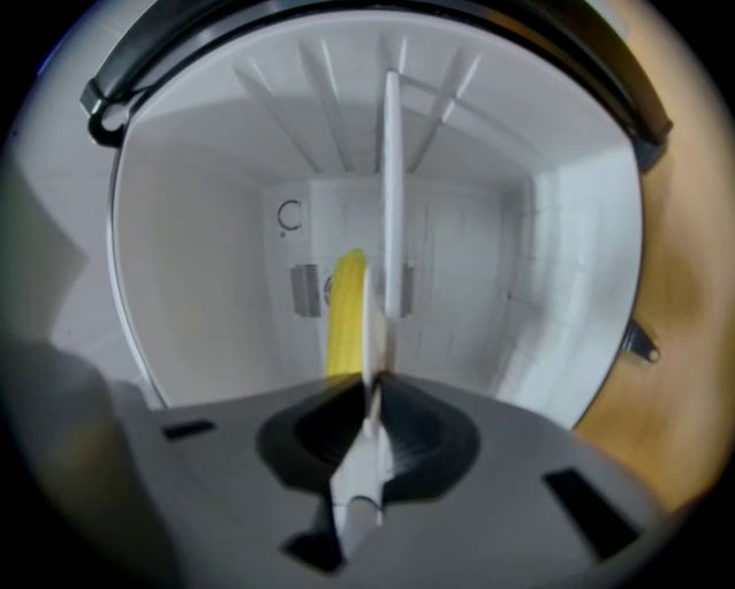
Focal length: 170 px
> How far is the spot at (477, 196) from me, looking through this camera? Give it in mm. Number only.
213
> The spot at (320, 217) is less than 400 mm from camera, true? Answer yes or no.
yes
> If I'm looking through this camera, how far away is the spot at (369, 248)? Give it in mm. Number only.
239
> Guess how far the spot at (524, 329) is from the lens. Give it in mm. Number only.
189
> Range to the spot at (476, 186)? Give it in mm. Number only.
207
